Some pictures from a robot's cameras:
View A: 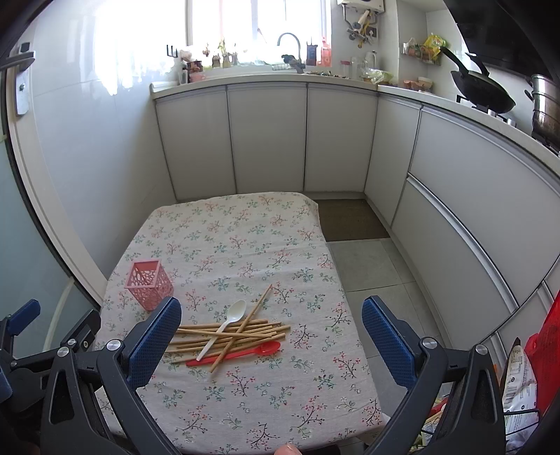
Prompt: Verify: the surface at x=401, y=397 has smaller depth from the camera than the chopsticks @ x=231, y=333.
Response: no

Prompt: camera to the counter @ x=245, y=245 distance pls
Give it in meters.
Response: approximately 0.599 m

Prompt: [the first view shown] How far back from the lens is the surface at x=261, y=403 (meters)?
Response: approximately 0.291 m

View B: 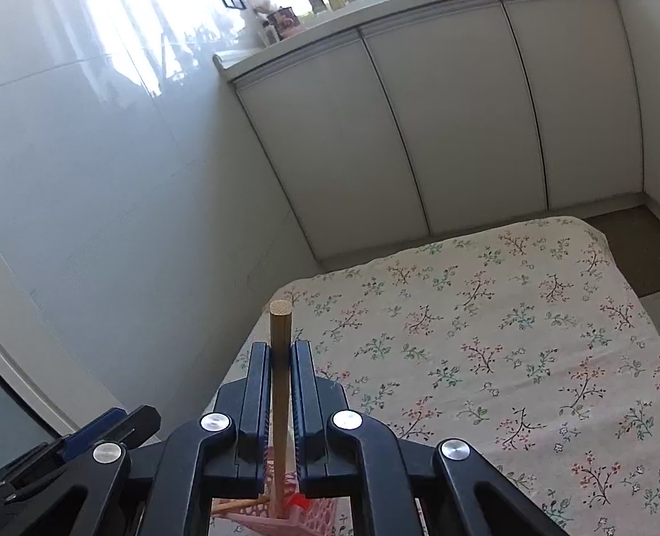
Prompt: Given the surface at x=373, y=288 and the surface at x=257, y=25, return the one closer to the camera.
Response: the surface at x=373, y=288

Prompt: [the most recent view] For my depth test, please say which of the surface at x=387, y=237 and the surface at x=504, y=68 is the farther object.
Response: the surface at x=387, y=237

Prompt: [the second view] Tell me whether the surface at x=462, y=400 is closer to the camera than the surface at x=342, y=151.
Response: yes

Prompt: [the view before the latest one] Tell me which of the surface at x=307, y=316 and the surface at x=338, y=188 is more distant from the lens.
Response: the surface at x=338, y=188

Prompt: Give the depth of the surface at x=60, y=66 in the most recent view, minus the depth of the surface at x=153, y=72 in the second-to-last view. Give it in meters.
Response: -0.379 m

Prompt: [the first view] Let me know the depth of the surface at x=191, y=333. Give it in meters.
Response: approximately 0.394 m

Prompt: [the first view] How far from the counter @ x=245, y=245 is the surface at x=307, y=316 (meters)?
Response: approximately 0.268 m

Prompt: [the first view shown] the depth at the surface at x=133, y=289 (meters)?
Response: approximately 0.367 m

